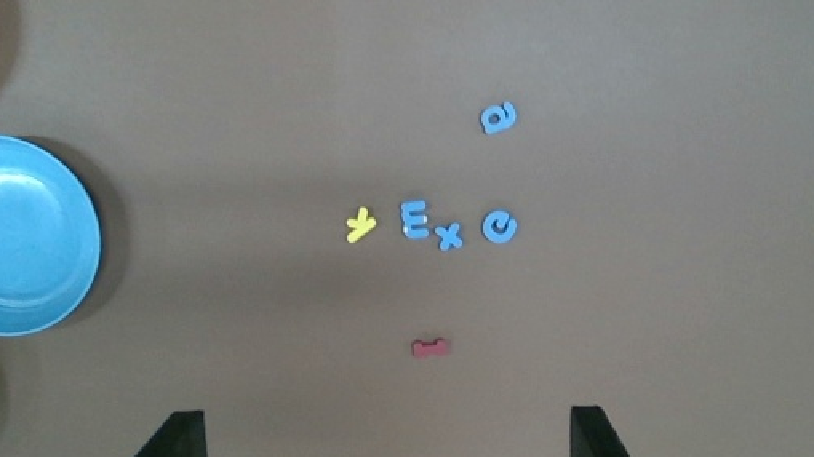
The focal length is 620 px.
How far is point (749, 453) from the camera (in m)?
0.640
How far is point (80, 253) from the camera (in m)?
0.610
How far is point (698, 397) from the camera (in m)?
0.633
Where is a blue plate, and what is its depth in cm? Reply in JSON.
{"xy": [7, 240], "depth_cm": 61.3}
